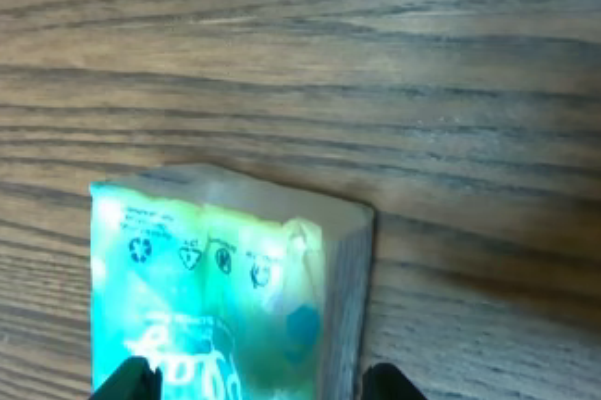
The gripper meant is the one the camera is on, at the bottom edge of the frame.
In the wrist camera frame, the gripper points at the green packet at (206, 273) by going up.
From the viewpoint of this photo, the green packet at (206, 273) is 0.10 m away.
